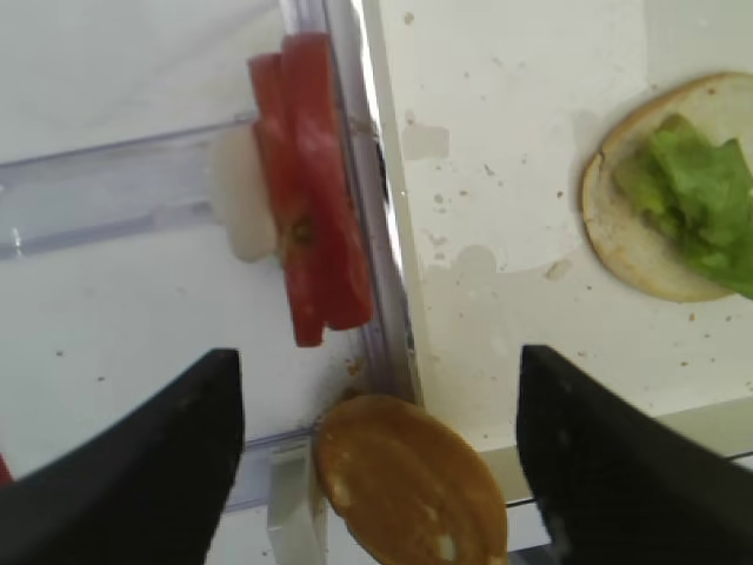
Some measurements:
| the red tomato slice at (x=346, y=305) sideways distance from gripper | left by 1 centimeter |
| the red tomato slice at (x=346, y=305) offset from the fingertips along pointing direction | 5 centimeters |
